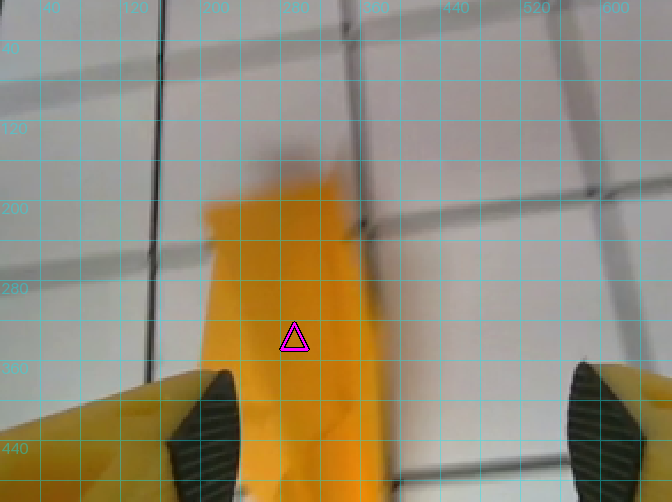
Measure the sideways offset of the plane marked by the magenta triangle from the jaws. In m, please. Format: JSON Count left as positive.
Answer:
{"left_m": 0.040}
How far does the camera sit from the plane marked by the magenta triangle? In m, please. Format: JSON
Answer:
{"value_m": 0.273}
